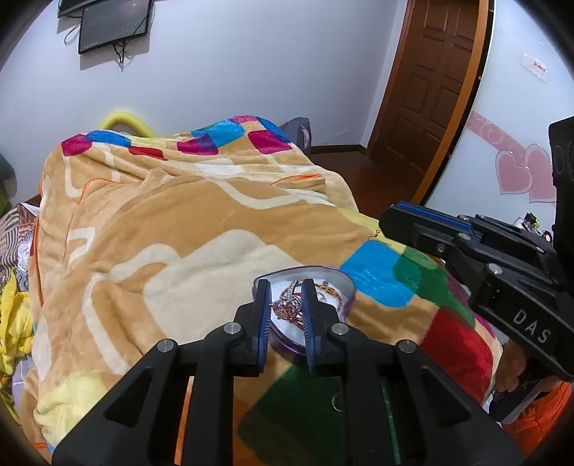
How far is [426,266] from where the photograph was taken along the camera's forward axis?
0.959 ft

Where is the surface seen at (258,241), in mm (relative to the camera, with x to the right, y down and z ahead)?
(-37, 13, 276)

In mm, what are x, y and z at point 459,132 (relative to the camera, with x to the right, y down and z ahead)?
(830, -480, 741)

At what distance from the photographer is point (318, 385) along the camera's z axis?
0.514ft

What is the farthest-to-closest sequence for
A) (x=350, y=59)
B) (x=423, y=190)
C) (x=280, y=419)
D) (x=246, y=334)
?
(x=350, y=59), (x=423, y=190), (x=280, y=419), (x=246, y=334)

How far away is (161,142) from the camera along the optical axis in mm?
561

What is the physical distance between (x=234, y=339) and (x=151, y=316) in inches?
6.36

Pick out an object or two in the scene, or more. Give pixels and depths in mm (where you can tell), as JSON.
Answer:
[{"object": "ring", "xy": [336, 402]}, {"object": "blanket", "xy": [179, 229], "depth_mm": 246}, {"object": "door", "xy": [431, 90], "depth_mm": 1196}, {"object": "purple heart-shaped jewelry box", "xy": [350, 287], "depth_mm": 207}]

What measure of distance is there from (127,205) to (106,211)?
0.092 m

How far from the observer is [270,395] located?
0.479ft

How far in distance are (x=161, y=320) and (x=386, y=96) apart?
7.189 ft

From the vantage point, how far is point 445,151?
0.823m

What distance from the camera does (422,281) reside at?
0.261 metres

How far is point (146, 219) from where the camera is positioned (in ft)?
0.786

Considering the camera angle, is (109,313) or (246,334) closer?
(246,334)

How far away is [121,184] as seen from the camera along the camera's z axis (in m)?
0.347

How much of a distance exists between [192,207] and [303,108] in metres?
1.511

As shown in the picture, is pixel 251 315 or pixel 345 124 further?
pixel 345 124
